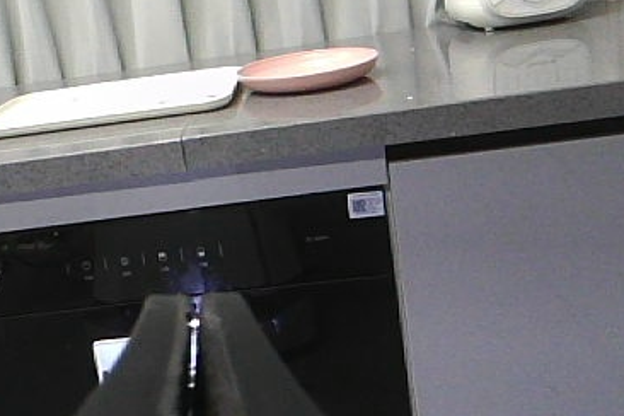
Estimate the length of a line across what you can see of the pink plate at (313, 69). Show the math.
Physical size ~ 17.6 cm
Edges: (241, 80), (376, 61)
Apparent size = sqrt((376 - 241)**2 + (80 - 61)**2) = 136 px
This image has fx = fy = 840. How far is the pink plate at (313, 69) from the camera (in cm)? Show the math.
Distance from the camera = focal length * physical size / apparent size = 840 * 17.6 / 136 = 108.7 cm
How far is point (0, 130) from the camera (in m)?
1.118
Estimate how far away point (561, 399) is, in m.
1.002
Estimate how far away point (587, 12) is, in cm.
136.1
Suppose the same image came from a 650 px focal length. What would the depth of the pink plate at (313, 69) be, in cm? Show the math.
Distance from the camera = focal length * physical size / apparent size = 650 * 17.6 / 136 = 84.1 cm
